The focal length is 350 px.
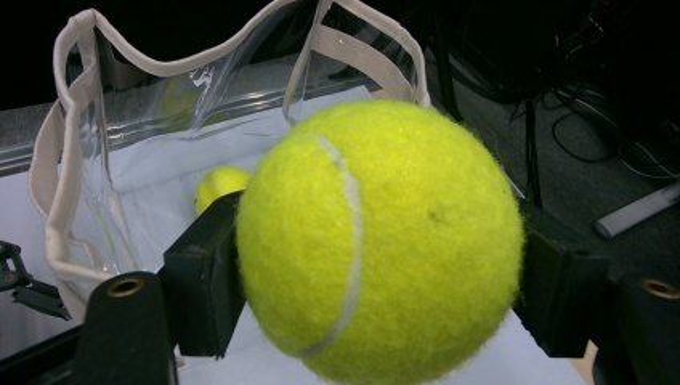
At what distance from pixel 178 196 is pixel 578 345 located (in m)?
0.392

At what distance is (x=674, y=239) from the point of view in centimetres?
126.0

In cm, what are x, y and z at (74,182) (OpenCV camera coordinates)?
(-11.7, -0.5, 15.4)

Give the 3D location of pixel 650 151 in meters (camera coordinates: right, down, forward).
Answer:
(1.341, -0.179, 1.486)

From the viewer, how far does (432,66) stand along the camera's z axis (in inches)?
65.57

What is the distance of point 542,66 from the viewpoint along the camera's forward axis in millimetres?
1527

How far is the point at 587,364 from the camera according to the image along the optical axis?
1.130 feet

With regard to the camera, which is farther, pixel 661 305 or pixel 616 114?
pixel 616 114

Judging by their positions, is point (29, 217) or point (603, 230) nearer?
point (29, 217)

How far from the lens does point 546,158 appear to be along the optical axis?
1407 mm

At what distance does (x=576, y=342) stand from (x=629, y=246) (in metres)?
1.520

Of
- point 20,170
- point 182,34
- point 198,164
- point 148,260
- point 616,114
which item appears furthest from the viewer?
point 616,114

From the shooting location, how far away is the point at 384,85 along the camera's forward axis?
0.323 meters

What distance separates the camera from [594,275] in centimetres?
6.8

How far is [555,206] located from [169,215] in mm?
1343

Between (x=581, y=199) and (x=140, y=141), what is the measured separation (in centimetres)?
147.0

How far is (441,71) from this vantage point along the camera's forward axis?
4.730 ft
